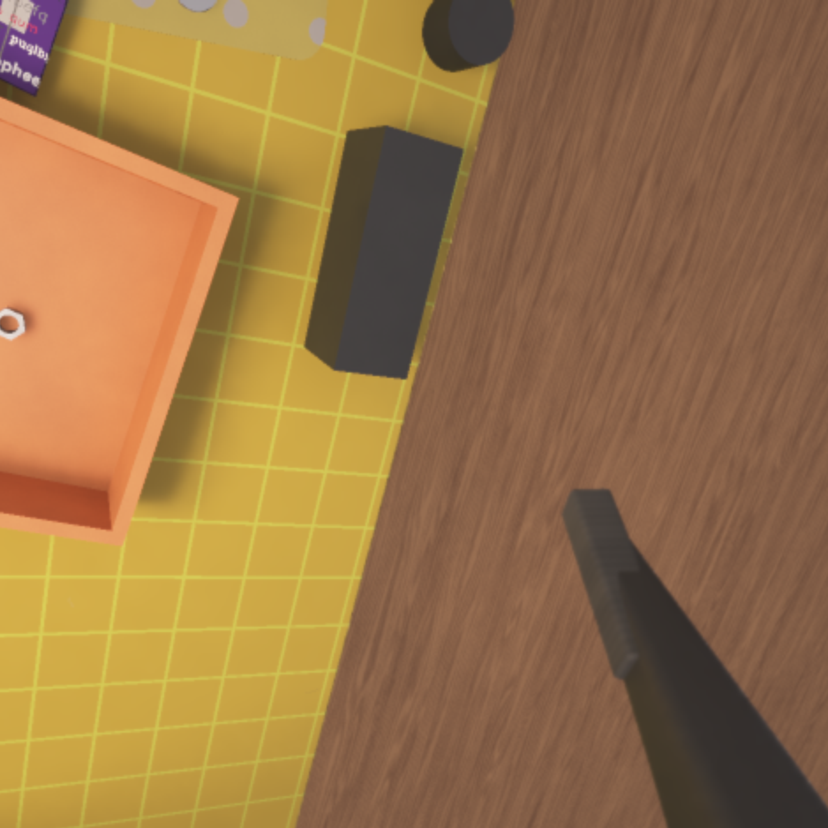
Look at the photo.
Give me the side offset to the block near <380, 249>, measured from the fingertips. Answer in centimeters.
It comes to 3.3 cm right.

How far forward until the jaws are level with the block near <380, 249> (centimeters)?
Around 21.5 cm to go.

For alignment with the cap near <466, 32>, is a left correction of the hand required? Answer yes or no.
No

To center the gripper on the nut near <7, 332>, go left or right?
Pretty sure it's left.

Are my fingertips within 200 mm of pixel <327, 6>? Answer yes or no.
No

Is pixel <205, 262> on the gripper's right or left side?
Should be left.

